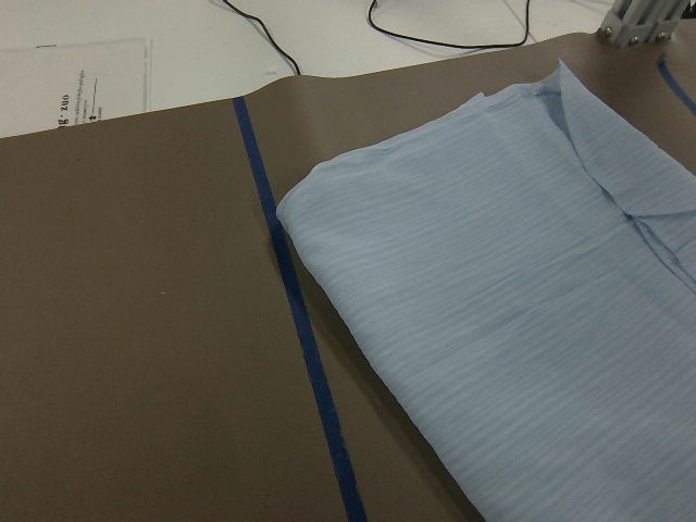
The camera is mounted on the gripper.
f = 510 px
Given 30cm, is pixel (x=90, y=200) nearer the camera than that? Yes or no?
no
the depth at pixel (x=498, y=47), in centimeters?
65.8cm
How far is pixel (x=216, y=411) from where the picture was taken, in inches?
12.0in
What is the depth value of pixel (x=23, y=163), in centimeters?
39.3cm
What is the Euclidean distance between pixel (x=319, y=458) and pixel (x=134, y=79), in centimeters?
50.5cm
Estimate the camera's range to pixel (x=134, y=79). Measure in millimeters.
595mm
